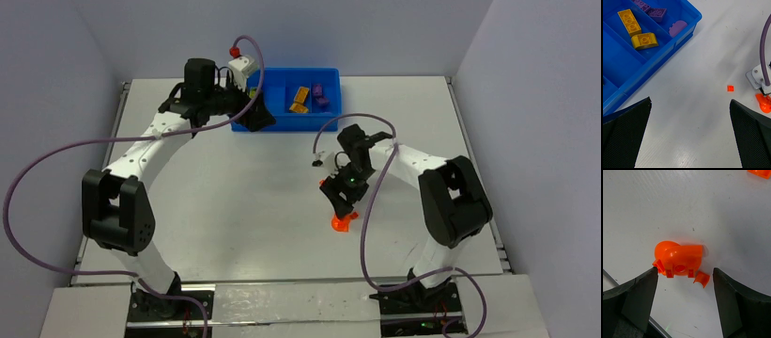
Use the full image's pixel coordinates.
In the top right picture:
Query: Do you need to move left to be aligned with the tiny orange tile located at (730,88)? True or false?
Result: false
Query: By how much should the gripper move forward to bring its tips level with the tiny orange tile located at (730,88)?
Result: 16.5 centimeters along the approach axis.
